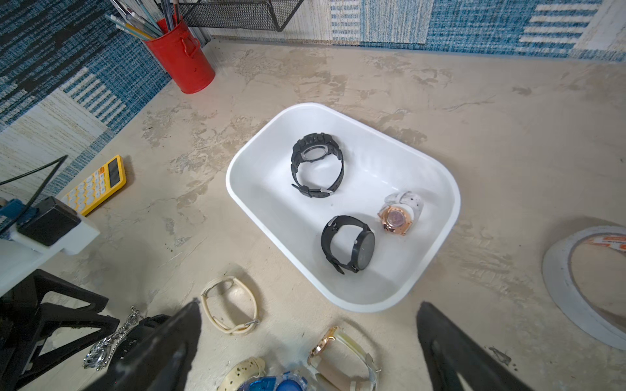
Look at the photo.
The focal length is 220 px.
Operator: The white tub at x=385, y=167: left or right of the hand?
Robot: right
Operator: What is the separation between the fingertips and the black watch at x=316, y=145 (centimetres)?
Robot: approximately 23.7 centimetres
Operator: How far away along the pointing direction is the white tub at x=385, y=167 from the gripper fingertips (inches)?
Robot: approximately 8.0 inches
